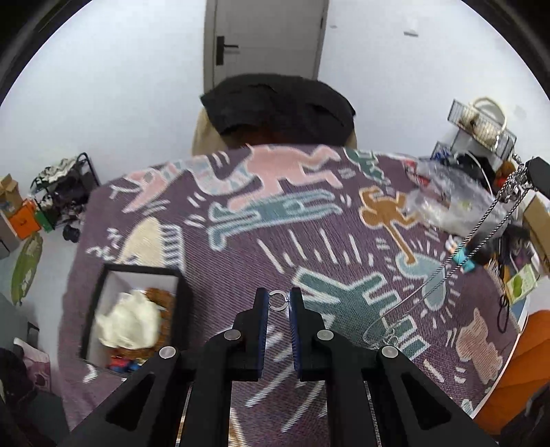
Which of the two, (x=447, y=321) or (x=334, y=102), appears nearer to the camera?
(x=447, y=321)

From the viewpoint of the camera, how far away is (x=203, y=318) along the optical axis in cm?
21.7

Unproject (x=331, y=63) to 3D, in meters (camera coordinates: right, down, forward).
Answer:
(0.403, -1.288, 1.114)

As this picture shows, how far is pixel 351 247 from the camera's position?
30.4cm

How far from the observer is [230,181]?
1.253 feet

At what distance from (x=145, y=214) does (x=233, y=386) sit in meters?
0.30

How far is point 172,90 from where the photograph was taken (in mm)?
1073

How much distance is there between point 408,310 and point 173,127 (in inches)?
67.12

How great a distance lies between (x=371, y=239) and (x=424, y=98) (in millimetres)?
906

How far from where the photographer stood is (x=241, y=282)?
253mm

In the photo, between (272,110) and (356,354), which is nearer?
(356,354)

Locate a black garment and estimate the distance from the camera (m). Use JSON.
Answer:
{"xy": [278, 110], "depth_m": 0.547}

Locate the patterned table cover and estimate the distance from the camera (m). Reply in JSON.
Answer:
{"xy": [309, 220], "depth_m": 0.332}

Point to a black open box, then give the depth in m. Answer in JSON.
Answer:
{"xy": [132, 309], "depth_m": 0.168}

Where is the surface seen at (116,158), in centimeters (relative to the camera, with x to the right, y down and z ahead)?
(-128.4, -64.2, 123.7)

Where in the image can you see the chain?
(474, 231)

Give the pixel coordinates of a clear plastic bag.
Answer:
[447,199]

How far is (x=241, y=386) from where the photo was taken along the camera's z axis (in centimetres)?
17.3

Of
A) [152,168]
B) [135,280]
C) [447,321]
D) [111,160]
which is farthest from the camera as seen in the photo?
[111,160]

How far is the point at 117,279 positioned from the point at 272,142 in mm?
551

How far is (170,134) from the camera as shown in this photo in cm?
132.7

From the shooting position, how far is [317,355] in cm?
7.3

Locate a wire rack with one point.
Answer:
(481,127)
